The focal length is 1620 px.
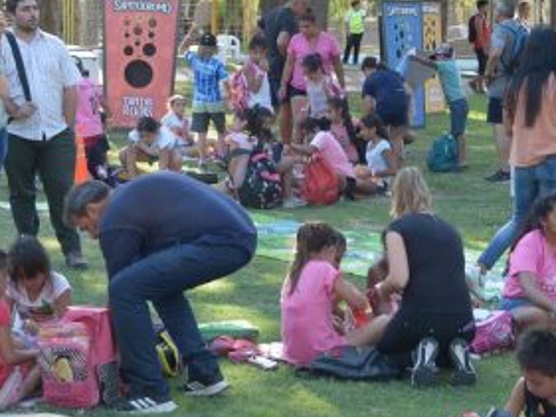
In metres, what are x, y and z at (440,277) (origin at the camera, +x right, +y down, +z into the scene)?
(0.83, 0.35, 8.24)

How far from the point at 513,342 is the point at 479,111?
18.0 m

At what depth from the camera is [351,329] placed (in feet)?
28.5

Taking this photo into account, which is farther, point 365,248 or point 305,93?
point 305,93

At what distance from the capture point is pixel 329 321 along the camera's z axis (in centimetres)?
853

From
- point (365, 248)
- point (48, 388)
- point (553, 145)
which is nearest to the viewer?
point (48, 388)

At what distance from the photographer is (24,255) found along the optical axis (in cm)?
805

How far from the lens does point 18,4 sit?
10.9 metres

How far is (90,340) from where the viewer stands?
7.69m

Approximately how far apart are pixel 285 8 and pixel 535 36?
791 cm

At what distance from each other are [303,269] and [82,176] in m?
6.86

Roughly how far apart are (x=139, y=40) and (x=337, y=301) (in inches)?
462

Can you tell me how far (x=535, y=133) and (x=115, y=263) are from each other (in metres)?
3.91

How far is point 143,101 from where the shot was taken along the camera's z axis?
66.6ft

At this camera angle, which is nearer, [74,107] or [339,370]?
[339,370]

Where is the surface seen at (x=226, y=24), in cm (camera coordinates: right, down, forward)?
(-146, -526, 4691)

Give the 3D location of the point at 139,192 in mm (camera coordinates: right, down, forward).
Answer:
(-646, -73, 7670)

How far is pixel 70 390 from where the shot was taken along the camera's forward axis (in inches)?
302

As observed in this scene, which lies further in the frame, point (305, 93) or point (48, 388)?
point (305, 93)

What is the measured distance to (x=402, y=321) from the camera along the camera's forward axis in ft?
27.0

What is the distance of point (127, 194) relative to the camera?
7.67 metres

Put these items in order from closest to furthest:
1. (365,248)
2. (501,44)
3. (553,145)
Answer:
(553,145) < (365,248) < (501,44)

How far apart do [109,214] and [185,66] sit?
27.0 meters
